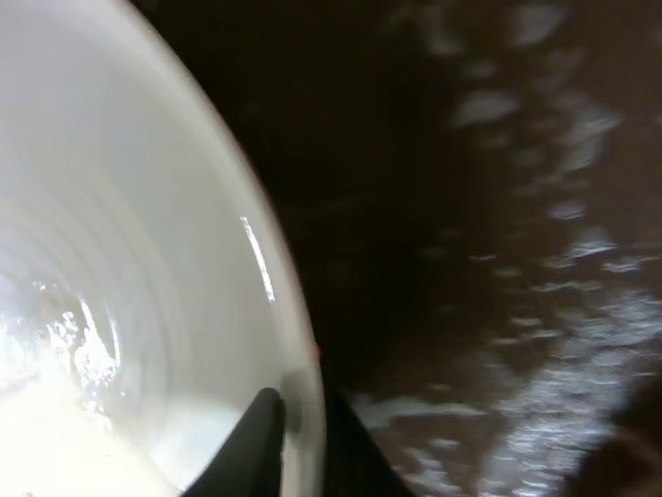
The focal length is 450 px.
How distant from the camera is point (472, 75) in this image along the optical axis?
0.070 metres

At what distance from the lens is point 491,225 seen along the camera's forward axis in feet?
0.249

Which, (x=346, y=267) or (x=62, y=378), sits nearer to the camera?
(x=346, y=267)

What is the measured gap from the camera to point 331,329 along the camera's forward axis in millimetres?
89

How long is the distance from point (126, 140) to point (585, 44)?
0.266ft

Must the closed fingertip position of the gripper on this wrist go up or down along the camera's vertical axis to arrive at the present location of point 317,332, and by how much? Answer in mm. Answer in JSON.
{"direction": "up", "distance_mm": 18}

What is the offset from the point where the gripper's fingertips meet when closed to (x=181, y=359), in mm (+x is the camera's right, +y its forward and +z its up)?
(-26, 4, 9)

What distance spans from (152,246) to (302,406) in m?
0.046

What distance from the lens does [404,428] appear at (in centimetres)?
9.1

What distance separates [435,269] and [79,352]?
0.088 meters

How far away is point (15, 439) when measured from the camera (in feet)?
0.397

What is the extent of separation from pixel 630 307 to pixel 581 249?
0.040 feet

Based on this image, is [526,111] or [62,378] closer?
[526,111]

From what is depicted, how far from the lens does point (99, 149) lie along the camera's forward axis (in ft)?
0.295

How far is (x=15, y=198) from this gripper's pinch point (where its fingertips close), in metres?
0.081

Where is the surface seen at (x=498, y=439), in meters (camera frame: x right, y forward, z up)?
(0.031, 0.087, -0.036)

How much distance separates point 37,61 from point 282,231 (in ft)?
0.204

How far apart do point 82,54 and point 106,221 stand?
0.112 feet

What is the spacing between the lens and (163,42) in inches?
3.21

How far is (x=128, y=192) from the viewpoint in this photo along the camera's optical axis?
91mm

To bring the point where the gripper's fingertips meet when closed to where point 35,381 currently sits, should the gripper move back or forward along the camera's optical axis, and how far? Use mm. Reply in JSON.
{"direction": "forward", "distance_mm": 19}

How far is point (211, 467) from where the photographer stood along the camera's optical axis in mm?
61

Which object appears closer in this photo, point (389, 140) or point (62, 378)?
point (389, 140)

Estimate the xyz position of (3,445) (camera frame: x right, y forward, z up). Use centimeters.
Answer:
(-9.6, 12.3, -5.8)

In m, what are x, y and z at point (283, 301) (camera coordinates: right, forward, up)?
(-0.010, 0.090, -0.011)
